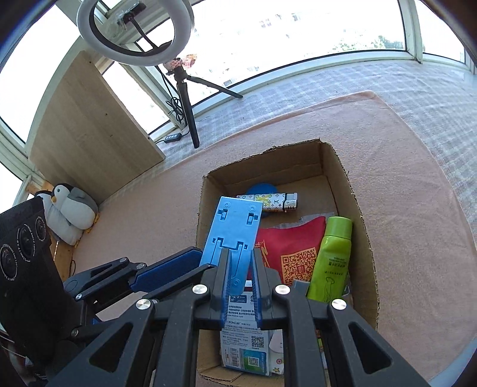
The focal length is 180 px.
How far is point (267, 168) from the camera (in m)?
0.241
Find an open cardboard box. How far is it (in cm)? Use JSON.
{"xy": [362, 226], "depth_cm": 13.6}
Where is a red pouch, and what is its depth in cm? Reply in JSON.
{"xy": [294, 241], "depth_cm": 17.8}
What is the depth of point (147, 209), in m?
0.392
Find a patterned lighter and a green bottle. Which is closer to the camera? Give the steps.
Patterned lighter: at (268, 202), depth ≈ 22.5 cm
Green bottle: at (332, 256), depth ≈ 15.0 cm
Comparison: 15.0 < 22.5
Closer to the camera: green bottle
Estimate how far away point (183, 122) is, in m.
0.492
